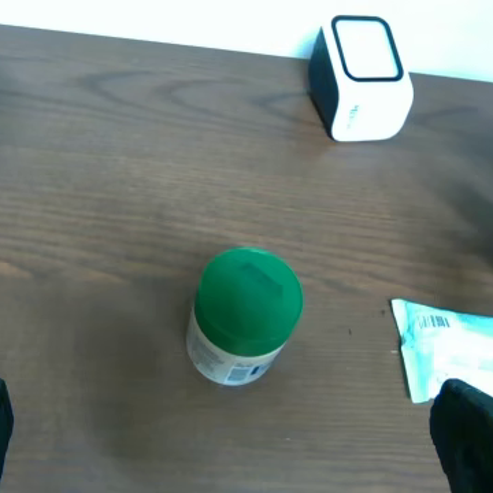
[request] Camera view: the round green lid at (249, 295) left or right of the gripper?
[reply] right
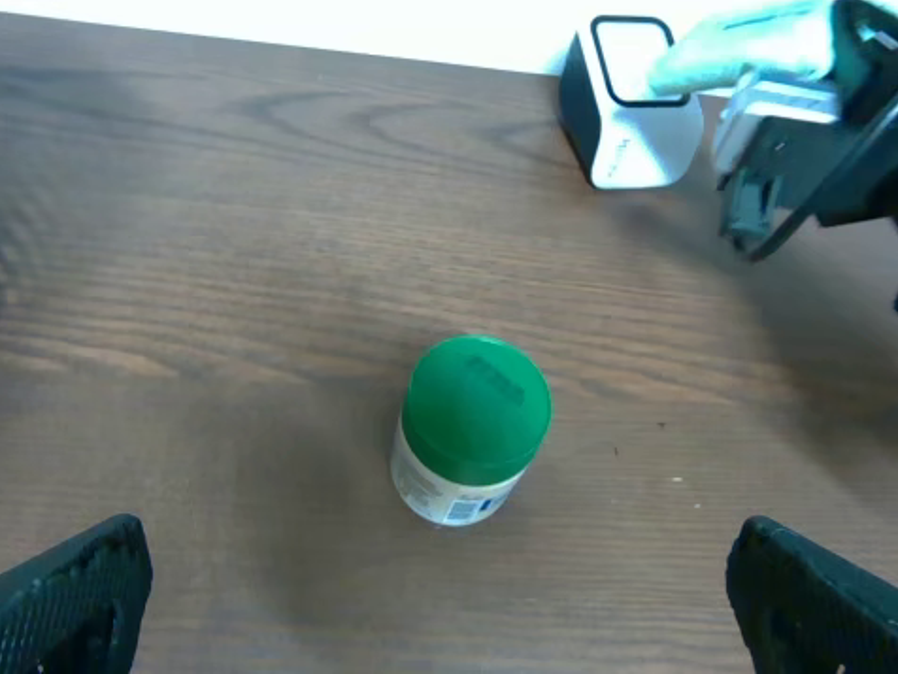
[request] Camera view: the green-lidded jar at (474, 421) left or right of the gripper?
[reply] right
